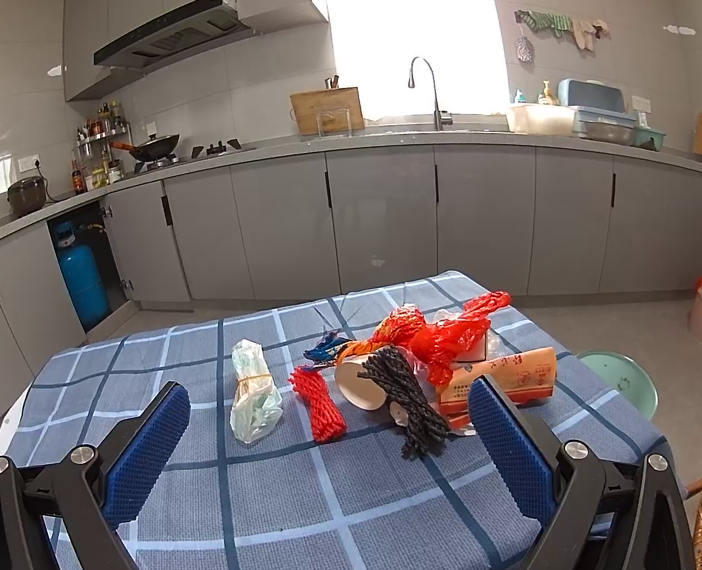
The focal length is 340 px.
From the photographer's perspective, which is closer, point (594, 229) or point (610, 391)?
point (610, 391)

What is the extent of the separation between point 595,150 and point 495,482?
4.627 feet

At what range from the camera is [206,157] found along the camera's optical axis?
4.565 feet

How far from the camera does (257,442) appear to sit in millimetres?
359

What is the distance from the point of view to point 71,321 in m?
1.290

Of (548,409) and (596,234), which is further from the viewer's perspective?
(596,234)

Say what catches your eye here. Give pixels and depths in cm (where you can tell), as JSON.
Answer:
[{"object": "tipped white paper cup", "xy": [357, 382]}, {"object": "red foam net", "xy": [318, 404]}, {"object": "blue checked tablecloth", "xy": [307, 521], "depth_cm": 26.3}, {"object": "dark foam net", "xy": [407, 404]}, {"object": "red plastic bag", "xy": [452, 337], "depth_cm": 34.9}, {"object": "tied pale green plastic bag", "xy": [251, 393], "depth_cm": 39.6}]

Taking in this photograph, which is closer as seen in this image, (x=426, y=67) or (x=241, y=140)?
(x=426, y=67)

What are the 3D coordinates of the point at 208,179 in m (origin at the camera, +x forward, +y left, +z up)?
(1.408, 0.636, 0.478)

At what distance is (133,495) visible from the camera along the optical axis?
6.5 centimetres

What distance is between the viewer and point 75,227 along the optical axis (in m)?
1.470

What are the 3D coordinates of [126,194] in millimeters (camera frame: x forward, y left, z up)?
(1484, 1167, 479)

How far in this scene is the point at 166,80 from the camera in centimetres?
172.1

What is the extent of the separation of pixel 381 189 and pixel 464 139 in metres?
0.389

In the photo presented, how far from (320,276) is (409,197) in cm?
52.5

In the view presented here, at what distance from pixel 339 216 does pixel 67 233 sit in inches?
59.41

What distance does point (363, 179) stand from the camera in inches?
52.07

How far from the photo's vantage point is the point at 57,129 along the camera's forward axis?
147.8 cm
